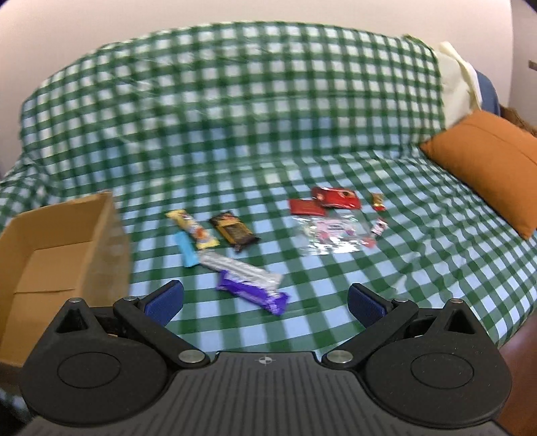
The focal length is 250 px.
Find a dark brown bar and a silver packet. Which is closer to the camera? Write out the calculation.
Dark brown bar: at (234, 230), depth ≈ 48.4 cm
Silver packet: at (242, 270), depth ≈ 41.1 cm
Compare the depths: 41.1 < 48.4
Answer: silver packet
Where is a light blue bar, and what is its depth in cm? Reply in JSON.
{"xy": [186, 253], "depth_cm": 44.7}
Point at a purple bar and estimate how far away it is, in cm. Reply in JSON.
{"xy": [254, 295], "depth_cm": 36.1}
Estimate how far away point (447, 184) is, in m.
0.61
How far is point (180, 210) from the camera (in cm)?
51.8
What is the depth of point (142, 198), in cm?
60.4
